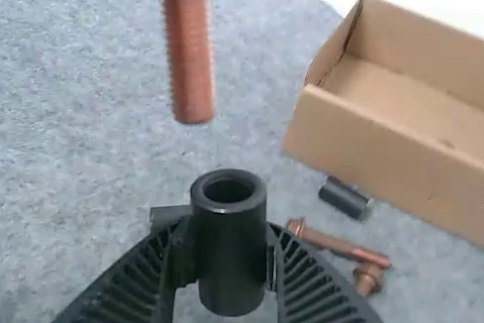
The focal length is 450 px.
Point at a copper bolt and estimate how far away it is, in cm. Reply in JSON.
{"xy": [360, 256], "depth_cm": 30.2}
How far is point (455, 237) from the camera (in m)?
0.340
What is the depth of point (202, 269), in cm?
12.0
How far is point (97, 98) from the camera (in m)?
0.361
